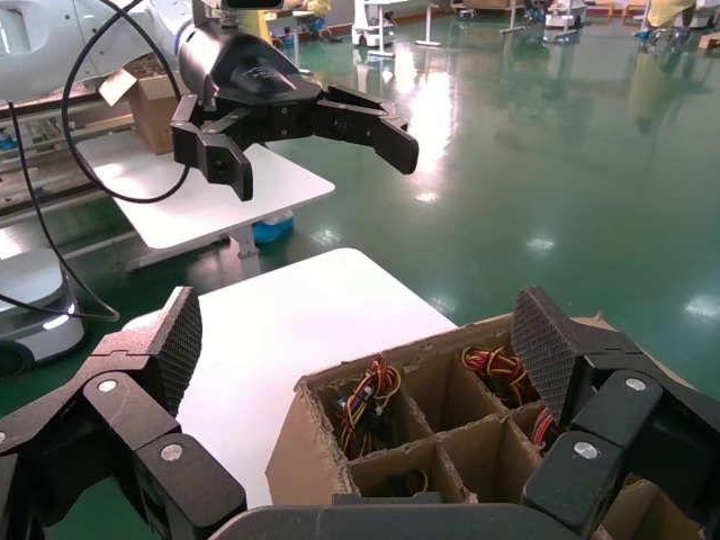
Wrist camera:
Q1. How far does the spot at pixel 365,183 lie from the point of view of this shot (metres)? Answer in JSON.
A1. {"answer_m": 2.9}

Q2. Tell me the distance from the viewpoint to the spot at pixel 276,317. Use metres. Answer in JSON.
A2. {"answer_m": 1.0}

Q3. Which of the spot at pixel 12,207 and the spot at pixel 287,179 is at the front, depth-wise? Answer in JSON.
A3. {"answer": "spot at pixel 287,179"}

Q4. how far is it the spot at pixel 547,209 to the spot at pixel 33,262
Use metres. Answer in JSON.
A4. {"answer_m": 2.3}

Q5. Which has the larger distance to the camera, the spot at pixel 680,26 or the spot at pixel 547,209? Answer in JSON.
A5. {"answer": "spot at pixel 680,26"}

